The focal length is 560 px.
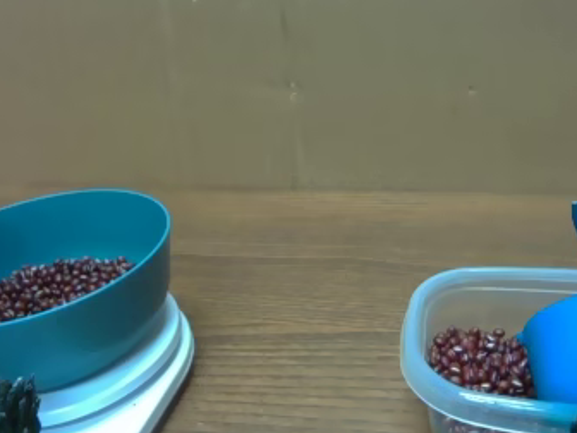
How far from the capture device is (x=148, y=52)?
25.03 inches

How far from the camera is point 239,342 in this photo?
411mm

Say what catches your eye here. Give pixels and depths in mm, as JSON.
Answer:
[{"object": "bowl", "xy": [62, 320], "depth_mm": 291}]

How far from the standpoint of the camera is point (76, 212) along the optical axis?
42.8 cm

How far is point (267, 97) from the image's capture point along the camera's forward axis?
62.0cm

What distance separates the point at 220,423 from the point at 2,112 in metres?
0.56

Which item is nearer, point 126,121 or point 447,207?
point 447,207

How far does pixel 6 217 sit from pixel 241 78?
0.30 m

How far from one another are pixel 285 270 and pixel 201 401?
0.531 ft

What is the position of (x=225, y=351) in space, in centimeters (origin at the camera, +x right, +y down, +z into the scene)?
(-4.5, 9.7, 40.4)

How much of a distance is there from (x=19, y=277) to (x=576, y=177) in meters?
0.53

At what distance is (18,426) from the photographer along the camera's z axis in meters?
0.09

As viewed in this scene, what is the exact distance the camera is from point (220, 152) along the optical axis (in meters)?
0.67

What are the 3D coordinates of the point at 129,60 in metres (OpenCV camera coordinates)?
(-0.183, -0.180, 0.646)

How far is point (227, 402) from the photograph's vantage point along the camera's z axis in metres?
0.36

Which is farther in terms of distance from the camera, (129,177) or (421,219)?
(129,177)

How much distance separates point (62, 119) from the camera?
27.65 inches

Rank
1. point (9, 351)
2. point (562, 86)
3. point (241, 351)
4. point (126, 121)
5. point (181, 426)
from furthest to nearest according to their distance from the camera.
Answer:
point (126, 121)
point (562, 86)
point (241, 351)
point (181, 426)
point (9, 351)
